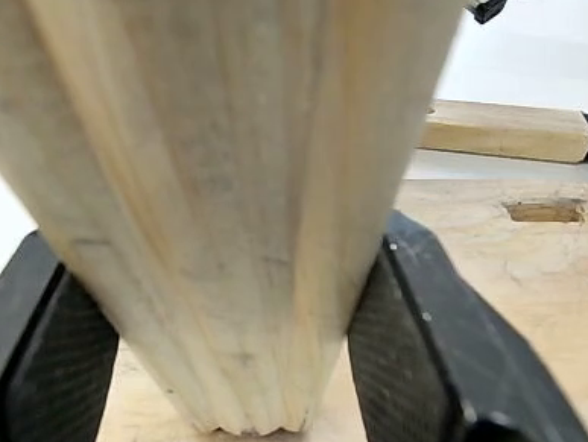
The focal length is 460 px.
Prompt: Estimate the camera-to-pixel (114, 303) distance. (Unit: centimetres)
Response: 6.8 centimeters

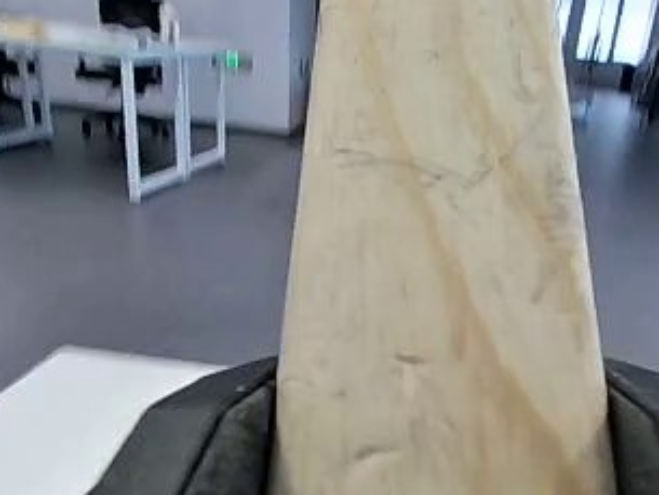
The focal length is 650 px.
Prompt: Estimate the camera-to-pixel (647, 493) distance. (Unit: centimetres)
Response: 6.1 centimeters

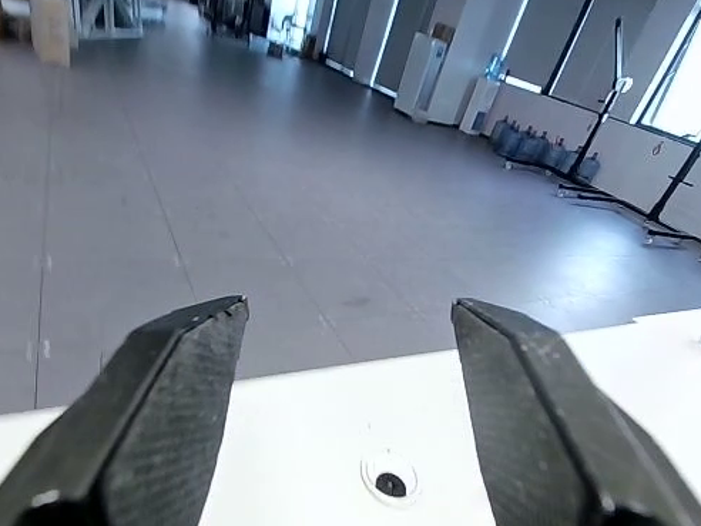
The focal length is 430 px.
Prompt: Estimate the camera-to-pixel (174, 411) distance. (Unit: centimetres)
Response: 6.5 centimeters

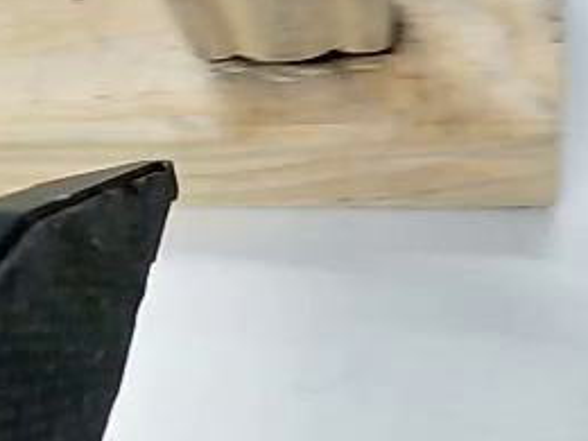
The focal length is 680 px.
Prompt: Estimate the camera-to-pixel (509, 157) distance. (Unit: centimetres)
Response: 11.4 centimeters

